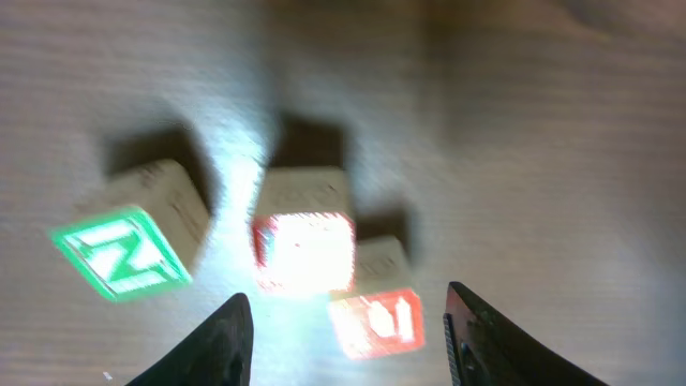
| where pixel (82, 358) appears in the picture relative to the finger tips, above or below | below |
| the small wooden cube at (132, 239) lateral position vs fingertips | left by 5.9 centimetres |
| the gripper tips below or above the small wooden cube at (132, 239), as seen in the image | below |
